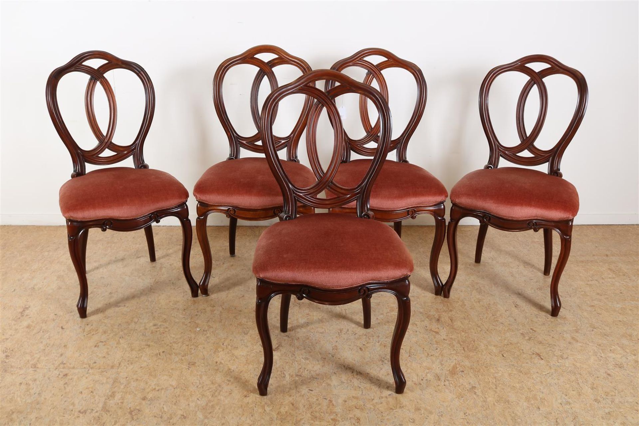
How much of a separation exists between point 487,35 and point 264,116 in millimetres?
1884

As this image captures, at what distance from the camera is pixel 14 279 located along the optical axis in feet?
8.29

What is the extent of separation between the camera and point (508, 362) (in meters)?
1.96

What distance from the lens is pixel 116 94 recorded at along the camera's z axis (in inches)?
116

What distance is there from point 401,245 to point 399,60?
1.22 metres

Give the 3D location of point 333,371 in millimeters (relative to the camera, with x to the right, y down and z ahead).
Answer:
(59, 644, 1900)

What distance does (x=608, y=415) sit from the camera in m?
1.70

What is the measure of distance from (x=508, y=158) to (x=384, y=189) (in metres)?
0.88

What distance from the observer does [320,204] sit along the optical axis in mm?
1930

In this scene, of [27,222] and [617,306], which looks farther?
[27,222]

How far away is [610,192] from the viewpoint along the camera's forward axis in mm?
3307

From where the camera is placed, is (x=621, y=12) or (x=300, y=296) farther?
(x=621, y=12)

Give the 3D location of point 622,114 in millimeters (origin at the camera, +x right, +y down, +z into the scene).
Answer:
(2029, -655, 3125)

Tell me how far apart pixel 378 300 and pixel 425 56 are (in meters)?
1.56

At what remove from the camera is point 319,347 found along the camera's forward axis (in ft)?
6.68

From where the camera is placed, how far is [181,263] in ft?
8.38

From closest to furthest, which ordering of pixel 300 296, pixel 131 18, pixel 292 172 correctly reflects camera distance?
1. pixel 300 296
2. pixel 292 172
3. pixel 131 18

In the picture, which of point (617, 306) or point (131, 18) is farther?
point (131, 18)

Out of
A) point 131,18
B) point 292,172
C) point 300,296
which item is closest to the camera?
point 300,296

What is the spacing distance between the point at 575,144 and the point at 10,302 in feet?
11.5

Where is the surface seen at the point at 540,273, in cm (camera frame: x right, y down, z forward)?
(128, 35, 270)

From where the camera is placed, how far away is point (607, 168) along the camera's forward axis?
3248 mm

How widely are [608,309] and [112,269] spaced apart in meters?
2.65
